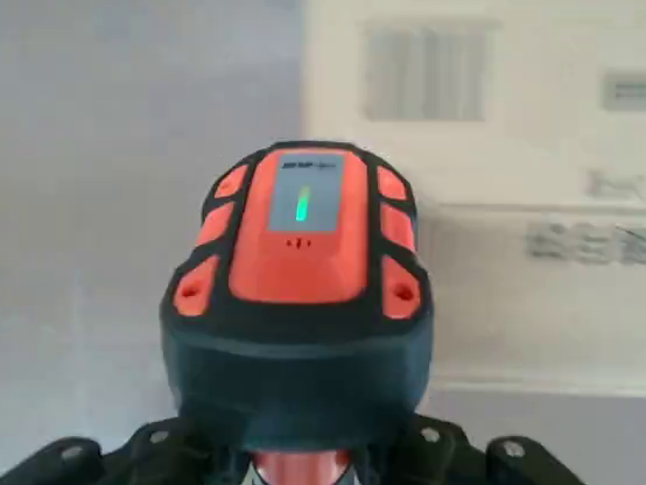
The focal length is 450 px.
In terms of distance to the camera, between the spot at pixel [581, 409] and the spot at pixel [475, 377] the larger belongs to the spot at pixel [581, 409].
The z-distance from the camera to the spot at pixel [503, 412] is 19.0 inches.
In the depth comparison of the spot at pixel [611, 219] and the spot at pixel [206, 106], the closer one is the spot at pixel [611, 219].
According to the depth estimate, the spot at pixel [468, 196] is 8.0 inches from the camera.
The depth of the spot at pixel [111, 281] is 19.8 inches.
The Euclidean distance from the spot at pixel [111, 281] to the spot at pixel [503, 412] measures 17.8 inches.
